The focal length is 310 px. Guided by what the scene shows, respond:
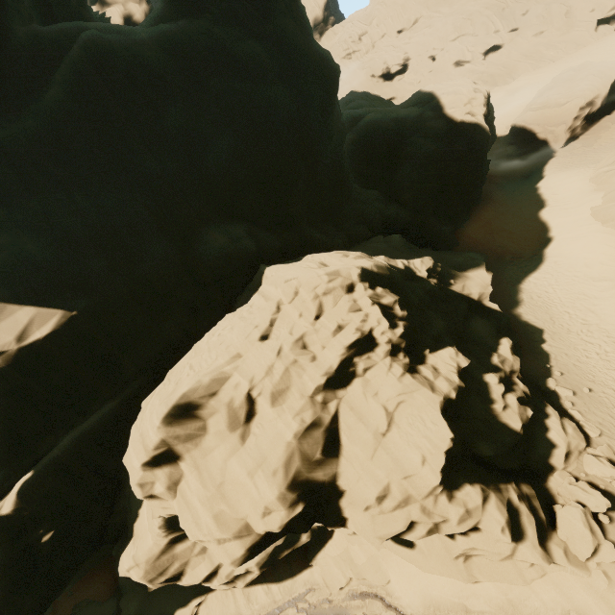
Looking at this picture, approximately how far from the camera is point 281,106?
69.5 feet

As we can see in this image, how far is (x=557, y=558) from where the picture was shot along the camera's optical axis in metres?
10.6

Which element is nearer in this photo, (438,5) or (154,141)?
(154,141)

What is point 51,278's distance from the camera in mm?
15133

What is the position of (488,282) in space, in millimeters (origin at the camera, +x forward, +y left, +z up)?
(21625, -12738, 1723)

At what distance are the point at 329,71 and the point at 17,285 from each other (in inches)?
949

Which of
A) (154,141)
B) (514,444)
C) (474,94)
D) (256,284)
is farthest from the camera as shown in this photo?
(474,94)

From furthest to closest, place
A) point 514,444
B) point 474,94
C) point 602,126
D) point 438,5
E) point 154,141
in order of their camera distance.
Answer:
point 438,5
point 602,126
point 474,94
point 154,141
point 514,444

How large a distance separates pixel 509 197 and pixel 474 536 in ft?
104

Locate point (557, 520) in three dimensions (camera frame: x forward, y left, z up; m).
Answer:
(11.49, -9.36, -7.95)

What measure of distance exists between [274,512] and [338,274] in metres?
8.81

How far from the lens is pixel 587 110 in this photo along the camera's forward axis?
33.2 meters

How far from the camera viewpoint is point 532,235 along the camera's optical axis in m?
27.2

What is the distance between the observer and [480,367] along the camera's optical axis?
14812 mm

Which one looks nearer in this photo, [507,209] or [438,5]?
[507,209]

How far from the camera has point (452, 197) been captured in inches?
1193

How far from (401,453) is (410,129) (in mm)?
31597

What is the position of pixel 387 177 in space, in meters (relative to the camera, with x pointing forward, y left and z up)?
(32.06, -8.37, 13.58)

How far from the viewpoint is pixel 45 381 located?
13.9 metres

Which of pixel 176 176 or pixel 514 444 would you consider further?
pixel 176 176

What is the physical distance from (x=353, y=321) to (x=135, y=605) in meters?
18.6

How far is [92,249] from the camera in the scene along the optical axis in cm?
1725

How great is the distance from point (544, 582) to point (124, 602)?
64.6ft
